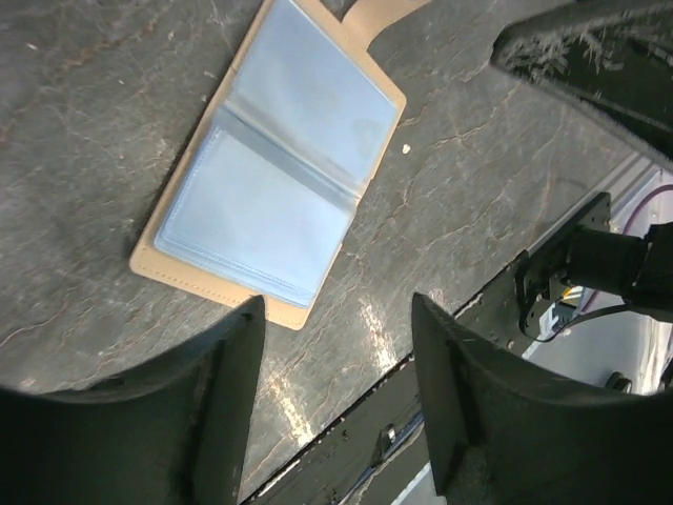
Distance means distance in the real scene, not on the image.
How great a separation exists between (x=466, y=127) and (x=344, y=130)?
4.82 inches

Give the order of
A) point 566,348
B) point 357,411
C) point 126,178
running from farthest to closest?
point 566,348, point 357,411, point 126,178

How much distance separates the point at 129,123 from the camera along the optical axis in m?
0.170

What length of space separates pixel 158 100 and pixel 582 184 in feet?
1.461

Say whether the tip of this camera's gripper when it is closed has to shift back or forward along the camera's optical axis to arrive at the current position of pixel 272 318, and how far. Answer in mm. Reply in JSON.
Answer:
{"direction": "forward", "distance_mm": 81}

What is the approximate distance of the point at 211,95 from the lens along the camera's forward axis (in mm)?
189

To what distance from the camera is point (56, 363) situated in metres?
0.171

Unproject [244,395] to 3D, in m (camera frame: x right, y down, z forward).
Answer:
(-0.028, 0.040, 0.115)

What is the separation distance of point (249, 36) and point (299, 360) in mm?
179

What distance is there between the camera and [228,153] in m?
0.192

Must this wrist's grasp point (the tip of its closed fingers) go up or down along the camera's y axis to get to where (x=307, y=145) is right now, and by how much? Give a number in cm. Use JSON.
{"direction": "up", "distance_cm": 7.7}

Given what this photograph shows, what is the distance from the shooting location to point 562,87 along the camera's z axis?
128 millimetres

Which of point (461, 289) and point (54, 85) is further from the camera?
point (461, 289)

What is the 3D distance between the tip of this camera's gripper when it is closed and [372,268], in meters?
0.130

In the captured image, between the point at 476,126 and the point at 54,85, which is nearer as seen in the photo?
the point at 54,85

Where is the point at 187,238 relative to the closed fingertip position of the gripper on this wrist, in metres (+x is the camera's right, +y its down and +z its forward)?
(-0.069, -0.027, 0.039)

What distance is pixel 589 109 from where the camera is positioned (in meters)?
0.129

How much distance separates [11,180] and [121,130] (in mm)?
43

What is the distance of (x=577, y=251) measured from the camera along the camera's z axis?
1.388ft

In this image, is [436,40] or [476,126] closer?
[436,40]

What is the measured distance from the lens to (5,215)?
0.151 m

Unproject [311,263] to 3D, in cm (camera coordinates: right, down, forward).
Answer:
(-1.8, 0.6, 23.5)

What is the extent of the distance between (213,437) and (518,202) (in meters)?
0.358

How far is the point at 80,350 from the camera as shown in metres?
0.176

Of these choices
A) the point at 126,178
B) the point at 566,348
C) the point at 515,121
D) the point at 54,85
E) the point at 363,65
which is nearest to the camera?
the point at 54,85

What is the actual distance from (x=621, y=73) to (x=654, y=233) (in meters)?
0.340

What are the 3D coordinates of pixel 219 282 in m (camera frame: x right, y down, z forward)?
(-0.061, 0.014, 0.204)
